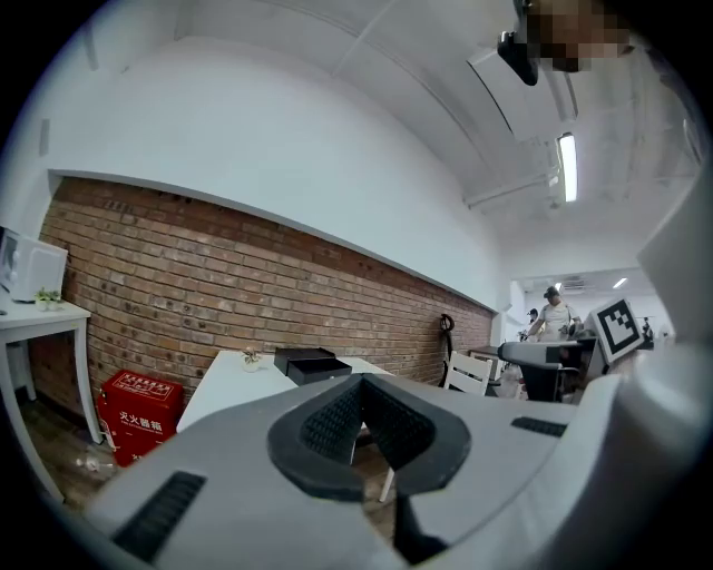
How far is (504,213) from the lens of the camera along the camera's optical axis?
2.338 m

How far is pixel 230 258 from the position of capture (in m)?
0.707

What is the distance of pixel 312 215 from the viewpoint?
2.678 ft

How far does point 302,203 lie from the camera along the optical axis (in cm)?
78.9

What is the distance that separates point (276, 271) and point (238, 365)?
0.490m

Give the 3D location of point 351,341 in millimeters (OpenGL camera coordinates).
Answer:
(-41, -356, -1044)

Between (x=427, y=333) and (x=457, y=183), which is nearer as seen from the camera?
(x=427, y=333)

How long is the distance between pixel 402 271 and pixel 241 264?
1074 millimetres

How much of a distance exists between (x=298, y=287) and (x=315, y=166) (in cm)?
71.1

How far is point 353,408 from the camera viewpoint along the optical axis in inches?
3.57

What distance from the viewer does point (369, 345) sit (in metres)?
1.117

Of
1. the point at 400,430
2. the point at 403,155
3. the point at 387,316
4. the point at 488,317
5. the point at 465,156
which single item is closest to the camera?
the point at 400,430

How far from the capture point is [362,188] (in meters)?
1.015

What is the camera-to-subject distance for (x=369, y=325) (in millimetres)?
1132

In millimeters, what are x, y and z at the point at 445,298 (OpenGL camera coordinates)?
(951, -144, -1709)

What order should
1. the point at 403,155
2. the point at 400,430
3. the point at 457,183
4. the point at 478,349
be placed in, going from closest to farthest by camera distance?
the point at 400,430, the point at 403,155, the point at 457,183, the point at 478,349

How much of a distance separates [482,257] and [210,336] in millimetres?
3167

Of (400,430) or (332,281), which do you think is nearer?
(400,430)

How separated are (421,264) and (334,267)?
71.0 cm

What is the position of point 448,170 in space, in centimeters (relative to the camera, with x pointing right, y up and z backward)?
(124.3, 158.3, -187.8)

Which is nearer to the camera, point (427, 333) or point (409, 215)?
point (409, 215)

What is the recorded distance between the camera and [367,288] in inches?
45.15

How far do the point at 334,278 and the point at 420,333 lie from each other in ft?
3.102

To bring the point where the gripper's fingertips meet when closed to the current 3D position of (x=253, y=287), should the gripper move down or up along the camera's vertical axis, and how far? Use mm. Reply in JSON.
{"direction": "up", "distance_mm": 43}

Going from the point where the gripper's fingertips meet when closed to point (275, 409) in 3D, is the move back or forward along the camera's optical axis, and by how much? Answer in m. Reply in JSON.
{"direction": "back", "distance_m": 0.049}

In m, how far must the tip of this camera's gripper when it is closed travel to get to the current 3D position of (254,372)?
0.642

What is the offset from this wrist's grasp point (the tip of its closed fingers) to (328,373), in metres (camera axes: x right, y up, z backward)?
(-0.115, -0.262, -0.448)
